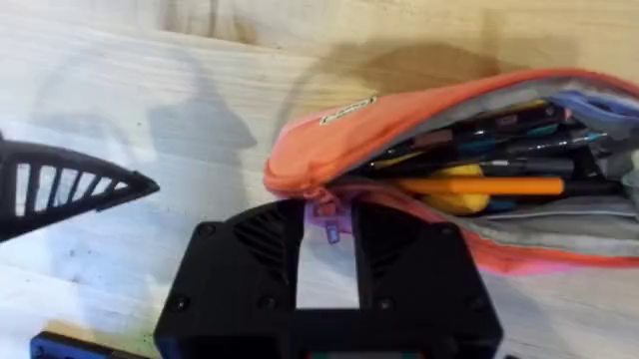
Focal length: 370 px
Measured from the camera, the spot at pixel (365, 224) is 6.0 inches away.
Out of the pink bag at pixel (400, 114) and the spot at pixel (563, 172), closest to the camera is the pink bag at pixel (400, 114).
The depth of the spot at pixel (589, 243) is 7.7 inches.
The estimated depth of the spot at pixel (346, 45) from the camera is 9.9 inches.
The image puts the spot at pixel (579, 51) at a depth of 9.2 inches.
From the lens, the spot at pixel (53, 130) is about 11.7 inches away.
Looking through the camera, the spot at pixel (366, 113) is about 8.1 inches away.
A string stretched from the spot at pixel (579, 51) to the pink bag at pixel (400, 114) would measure 5.5 inches.
